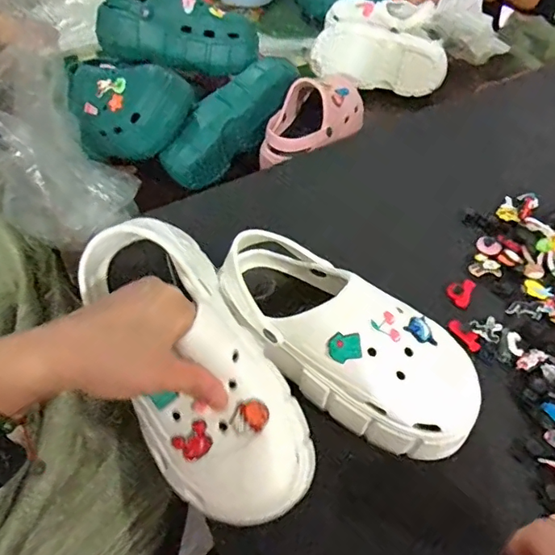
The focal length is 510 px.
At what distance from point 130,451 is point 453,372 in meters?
0.406

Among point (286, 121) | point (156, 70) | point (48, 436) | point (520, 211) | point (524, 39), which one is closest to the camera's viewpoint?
point (48, 436)

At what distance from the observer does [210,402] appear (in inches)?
13.92

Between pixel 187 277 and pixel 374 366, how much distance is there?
15.9 cm

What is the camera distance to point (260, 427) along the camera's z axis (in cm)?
35.4

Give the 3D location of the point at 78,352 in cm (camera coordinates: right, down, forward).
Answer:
(-11.8, 4.4, 30.5)

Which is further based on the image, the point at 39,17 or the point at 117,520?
the point at 39,17

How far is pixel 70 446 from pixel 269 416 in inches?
11.89

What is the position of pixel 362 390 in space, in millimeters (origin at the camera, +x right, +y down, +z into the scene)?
(66, 88, 397)

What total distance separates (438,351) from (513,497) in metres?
0.136

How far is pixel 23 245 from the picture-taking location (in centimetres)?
70.9

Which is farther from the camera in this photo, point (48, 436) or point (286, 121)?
point (286, 121)

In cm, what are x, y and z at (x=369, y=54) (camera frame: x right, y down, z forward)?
(17.0, -41.5, 95.4)

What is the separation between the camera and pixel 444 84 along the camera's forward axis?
946 mm

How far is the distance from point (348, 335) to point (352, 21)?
84.4 centimetres

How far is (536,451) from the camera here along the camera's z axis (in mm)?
423

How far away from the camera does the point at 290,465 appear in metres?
0.359

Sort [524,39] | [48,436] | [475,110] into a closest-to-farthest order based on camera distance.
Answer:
[48,436] → [475,110] → [524,39]

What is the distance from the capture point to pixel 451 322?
50.7cm

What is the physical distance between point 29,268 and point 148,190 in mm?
208

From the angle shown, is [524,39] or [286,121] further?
[524,39]

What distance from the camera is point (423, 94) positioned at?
95.4cm

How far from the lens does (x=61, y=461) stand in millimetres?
537
